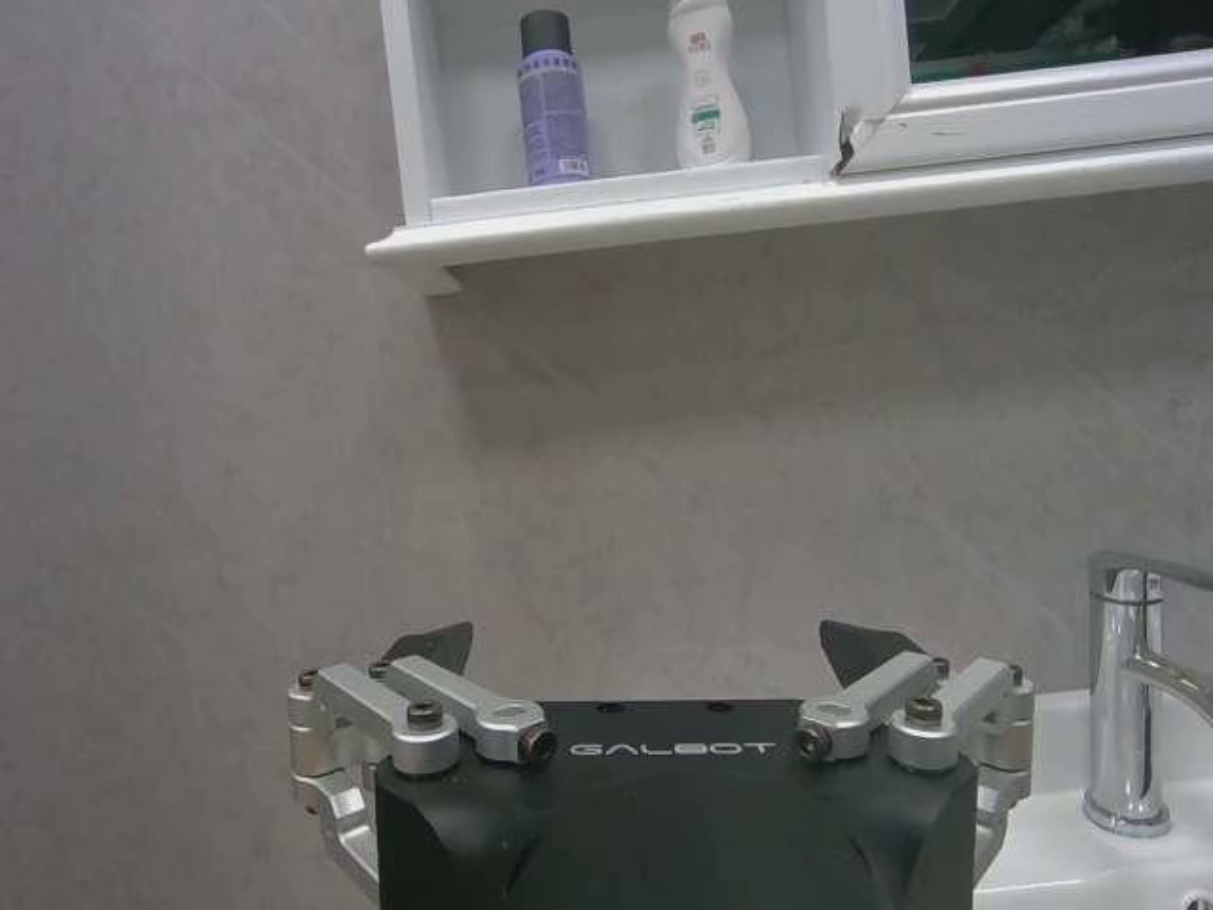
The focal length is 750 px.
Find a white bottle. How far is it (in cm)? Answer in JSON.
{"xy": [713, 127], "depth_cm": 49.6}
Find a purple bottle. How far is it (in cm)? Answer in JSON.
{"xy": [550, 71], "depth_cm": 49.7}
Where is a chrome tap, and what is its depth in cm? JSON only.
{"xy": [1122, 800], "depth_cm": 52.3}
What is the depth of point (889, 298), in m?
0.582
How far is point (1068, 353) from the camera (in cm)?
58.1
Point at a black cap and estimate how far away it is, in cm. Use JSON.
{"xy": [537, 33], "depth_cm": 50.0}
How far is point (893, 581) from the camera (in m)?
0.596
